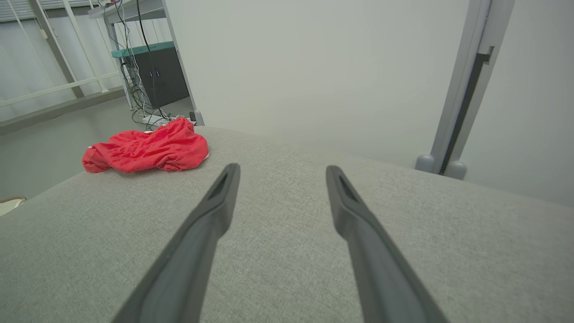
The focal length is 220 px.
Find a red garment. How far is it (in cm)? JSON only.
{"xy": [170, 148], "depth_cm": 37.2}
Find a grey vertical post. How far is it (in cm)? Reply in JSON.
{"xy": [76, 90], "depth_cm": 230.1}
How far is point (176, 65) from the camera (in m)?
1.956
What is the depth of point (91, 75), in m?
2.347
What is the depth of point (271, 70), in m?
0.704
